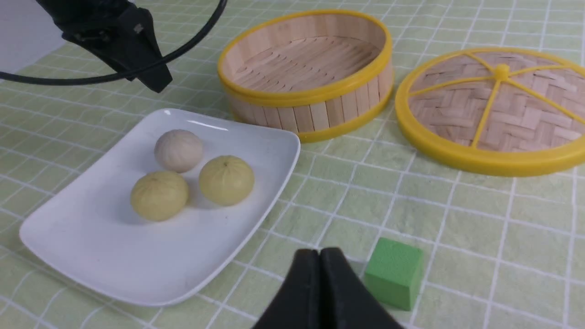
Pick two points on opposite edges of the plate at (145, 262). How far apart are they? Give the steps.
Actual span ~ 24.7 cm
Opposite edges: (79, 283), (262, 127)
Span in pixels = sqrt((262 - 79)**2 + (283 - 127)**2) = 240 px
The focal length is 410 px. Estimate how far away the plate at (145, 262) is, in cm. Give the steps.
Distance from the camera = focal length * actual span / span in pixels = 410 * 24.7 / 240 = 42.2 cm
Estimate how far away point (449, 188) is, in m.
0.40
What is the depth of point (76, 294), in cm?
38.6
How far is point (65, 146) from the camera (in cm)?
58.8
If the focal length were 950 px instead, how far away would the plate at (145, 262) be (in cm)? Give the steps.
Distance from the camera = focal length * actual span / span in pixels = 950 * 24.7 / 240 = 97.8 cm
